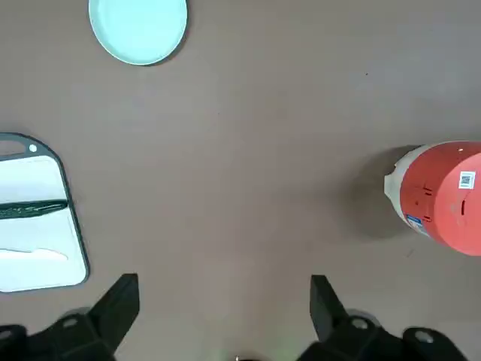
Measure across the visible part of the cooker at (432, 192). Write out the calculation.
True size ≈ 16.5 cm
Endpoints: (432, 144), (432, 238)
Size in pixels = 238 - 144 = 94 px
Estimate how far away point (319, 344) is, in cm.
8.0
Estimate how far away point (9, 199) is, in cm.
63.7
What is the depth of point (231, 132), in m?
0.596
